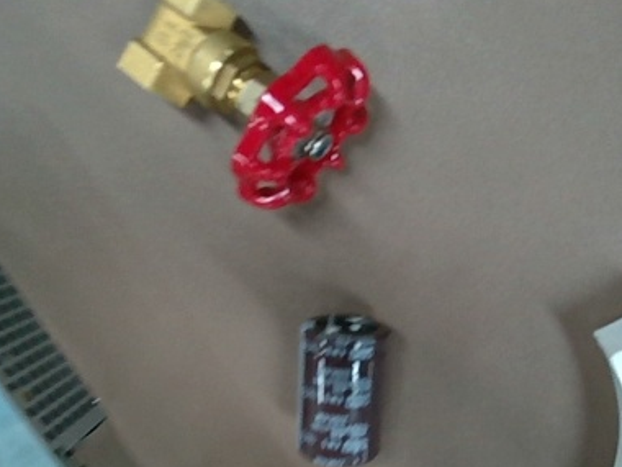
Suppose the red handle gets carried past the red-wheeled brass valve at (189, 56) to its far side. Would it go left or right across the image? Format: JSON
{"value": "left"}
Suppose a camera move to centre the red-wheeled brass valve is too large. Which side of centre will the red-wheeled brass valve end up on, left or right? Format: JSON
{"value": "right"}
